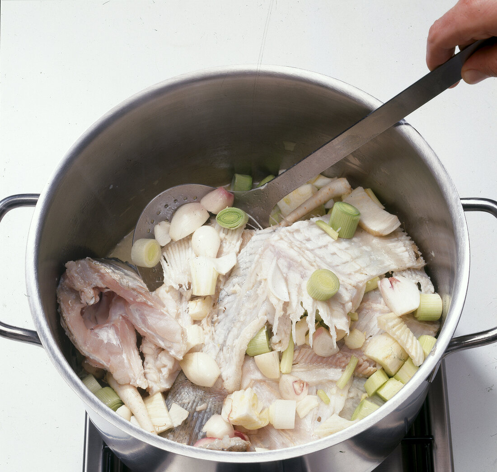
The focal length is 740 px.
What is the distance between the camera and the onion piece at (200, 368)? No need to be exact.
52 cm
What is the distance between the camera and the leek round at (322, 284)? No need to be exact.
51 cm
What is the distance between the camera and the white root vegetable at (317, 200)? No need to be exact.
57 cm
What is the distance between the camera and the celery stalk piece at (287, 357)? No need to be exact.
52 cm
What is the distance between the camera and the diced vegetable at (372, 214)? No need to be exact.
55 cm
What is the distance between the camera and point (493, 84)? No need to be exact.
64 cm
